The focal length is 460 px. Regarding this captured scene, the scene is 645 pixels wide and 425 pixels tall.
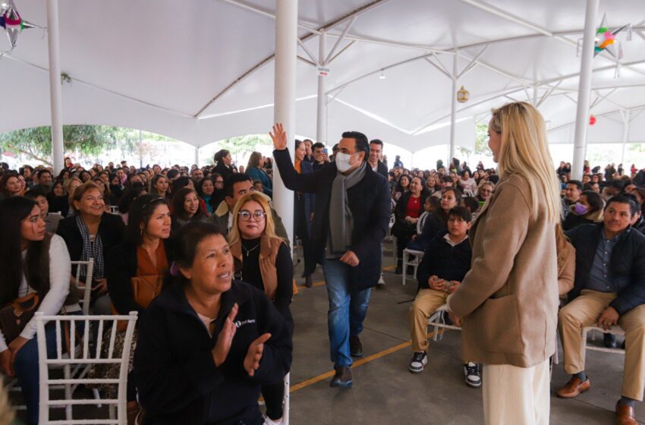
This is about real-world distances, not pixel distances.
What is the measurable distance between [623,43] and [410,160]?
52.2ft

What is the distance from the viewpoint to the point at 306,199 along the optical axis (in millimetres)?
6398

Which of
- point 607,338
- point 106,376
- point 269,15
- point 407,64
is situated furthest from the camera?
point 407,64

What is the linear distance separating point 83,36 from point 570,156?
3189cm

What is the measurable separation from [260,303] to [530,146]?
1.32 meters

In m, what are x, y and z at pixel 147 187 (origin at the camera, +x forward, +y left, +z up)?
(7.89, 3.00, 0.42)

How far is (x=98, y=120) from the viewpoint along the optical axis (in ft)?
65.0

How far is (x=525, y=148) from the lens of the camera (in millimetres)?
1899

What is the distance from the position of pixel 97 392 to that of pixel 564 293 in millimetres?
3429

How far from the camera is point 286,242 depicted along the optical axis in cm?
301

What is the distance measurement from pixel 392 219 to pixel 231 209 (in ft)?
15.1

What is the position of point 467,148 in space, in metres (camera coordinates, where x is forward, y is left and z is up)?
(31.64, -9.93, 4.40)

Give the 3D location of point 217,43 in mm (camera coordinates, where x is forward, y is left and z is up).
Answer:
(12805, 2921, 4693)

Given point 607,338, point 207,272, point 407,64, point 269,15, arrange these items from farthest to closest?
point 407,64 > point 269,15 > point 607,338 > point 207,272

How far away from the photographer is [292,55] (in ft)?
15.0

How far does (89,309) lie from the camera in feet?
11.2

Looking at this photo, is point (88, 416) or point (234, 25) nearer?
point (88, 416)

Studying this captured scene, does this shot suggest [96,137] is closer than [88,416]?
No

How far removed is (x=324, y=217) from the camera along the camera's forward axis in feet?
11.3

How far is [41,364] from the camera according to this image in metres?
2.17

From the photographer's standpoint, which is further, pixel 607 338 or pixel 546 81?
pixel 546 81

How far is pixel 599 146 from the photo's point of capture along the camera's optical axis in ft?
114

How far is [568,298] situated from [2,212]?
421 centimetres
